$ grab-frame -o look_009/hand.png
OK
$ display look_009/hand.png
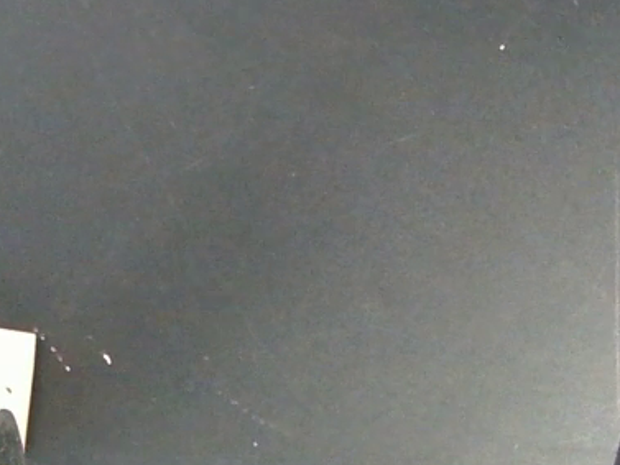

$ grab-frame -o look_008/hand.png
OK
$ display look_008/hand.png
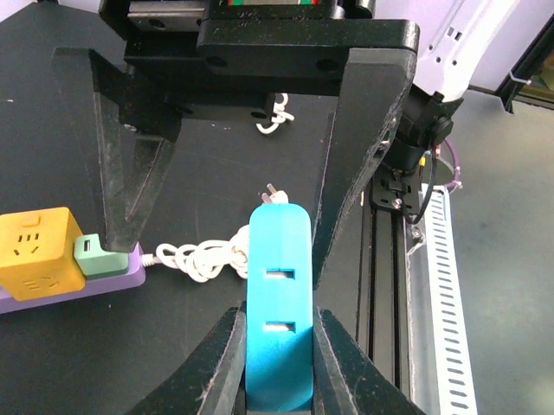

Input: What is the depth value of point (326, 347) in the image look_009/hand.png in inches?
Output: 12.2 inches
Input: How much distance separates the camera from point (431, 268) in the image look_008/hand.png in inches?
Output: 17.3 inches
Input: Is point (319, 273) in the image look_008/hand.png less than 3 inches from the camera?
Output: no
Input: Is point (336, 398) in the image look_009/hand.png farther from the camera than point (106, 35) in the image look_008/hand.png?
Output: no
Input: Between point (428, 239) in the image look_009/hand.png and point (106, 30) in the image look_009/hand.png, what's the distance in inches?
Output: 8.3 inches
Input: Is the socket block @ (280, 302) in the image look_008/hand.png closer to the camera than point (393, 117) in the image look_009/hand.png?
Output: yes
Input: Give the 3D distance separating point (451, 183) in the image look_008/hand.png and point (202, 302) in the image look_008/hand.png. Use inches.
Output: 16.4 inches
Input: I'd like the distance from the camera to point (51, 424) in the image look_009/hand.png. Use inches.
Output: 12.3 inches
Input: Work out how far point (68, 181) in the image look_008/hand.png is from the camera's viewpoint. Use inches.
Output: 17.4 inches
